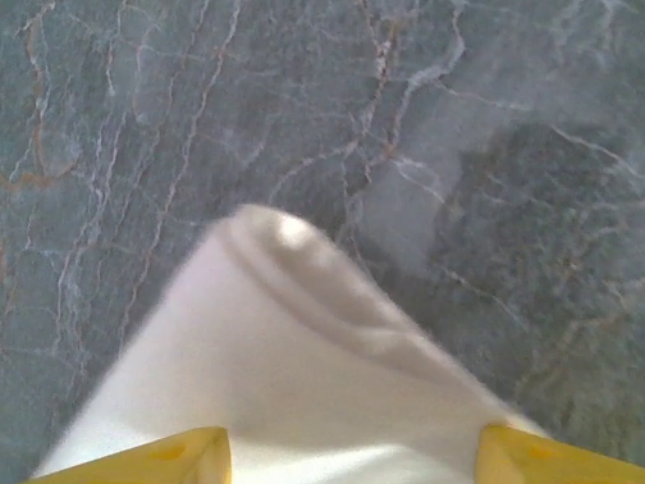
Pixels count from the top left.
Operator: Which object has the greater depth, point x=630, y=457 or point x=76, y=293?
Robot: point x=76, y=293
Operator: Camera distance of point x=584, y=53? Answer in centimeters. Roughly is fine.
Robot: 8
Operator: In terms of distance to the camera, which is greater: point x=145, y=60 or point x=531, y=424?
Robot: point x=145, y=60
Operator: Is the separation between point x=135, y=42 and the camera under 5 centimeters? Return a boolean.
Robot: False
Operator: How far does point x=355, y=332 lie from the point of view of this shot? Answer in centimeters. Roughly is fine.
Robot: 10
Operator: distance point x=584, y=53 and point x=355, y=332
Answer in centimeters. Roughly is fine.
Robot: 7
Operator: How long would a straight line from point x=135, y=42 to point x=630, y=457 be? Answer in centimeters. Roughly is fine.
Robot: 13
